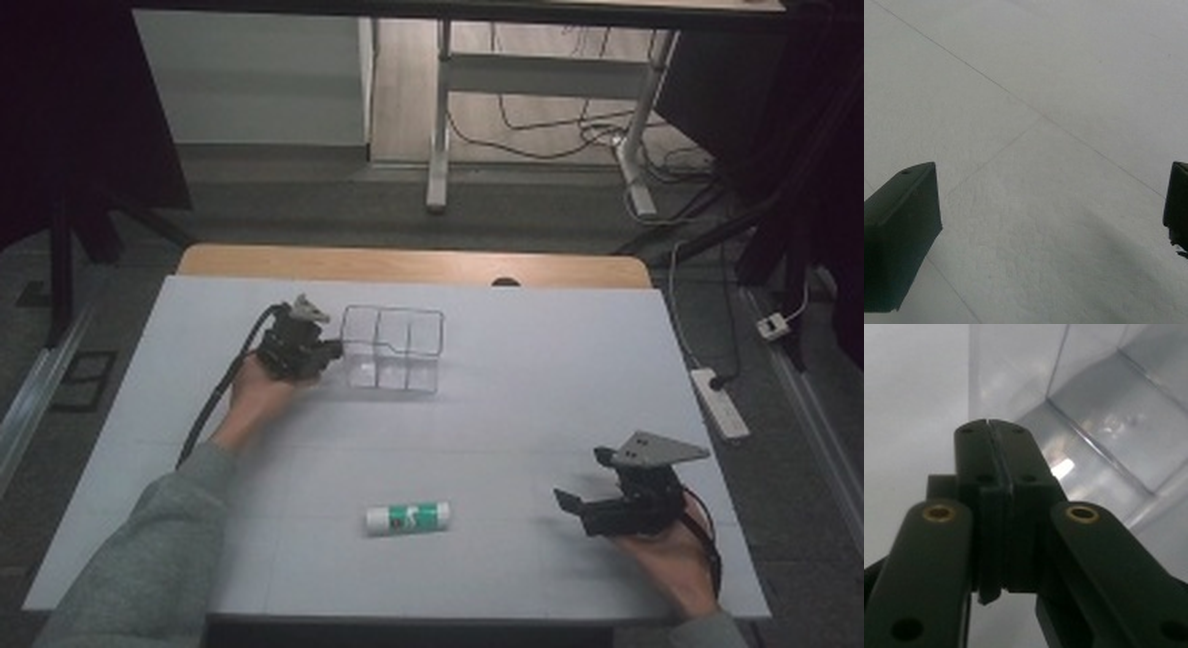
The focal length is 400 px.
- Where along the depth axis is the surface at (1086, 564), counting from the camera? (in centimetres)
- ~6.9cm.
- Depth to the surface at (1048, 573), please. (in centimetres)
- ~8.6cm.
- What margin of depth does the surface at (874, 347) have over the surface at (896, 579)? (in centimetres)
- ~10.3cm.
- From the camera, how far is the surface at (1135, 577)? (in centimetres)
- ~6.7cm.
